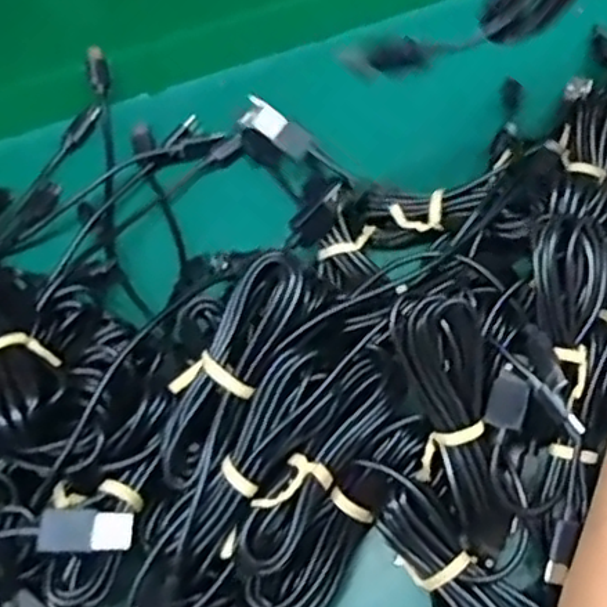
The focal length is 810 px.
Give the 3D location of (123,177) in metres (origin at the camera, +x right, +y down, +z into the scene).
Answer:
(-0.087, -0.065, 0.423)

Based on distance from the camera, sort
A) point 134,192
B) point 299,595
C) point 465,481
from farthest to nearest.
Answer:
1. point 134,192
2. point 299,595
3. point 465,481

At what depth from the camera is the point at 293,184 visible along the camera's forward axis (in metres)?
0.399

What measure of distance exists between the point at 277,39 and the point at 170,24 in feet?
0.383

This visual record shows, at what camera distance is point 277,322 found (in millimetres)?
319

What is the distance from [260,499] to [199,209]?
204mm

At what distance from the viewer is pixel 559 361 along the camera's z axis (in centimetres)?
30.1

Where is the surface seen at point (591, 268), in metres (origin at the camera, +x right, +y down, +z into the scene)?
(0.112, -0.013, 0.304)

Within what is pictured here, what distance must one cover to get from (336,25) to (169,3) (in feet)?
0.470

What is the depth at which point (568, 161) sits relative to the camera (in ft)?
1.166

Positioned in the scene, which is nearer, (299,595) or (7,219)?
(299,595)

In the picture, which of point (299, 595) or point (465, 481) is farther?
point (299, 595)

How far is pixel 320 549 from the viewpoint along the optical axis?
34.6cm

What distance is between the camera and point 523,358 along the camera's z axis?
1.026 ft

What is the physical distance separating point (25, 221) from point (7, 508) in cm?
15.2

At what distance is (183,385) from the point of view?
334mm

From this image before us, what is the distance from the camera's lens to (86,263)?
39.8 cm

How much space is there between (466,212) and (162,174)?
15.6 centimetres

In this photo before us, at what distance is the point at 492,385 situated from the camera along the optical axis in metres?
0.311

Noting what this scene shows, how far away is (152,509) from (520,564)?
142mm

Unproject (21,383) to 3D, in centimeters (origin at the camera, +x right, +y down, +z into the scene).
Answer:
(-9.6, 2.5, 31.9)

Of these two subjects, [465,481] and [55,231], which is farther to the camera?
[55,231]

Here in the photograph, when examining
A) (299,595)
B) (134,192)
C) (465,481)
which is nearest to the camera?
(465,481)
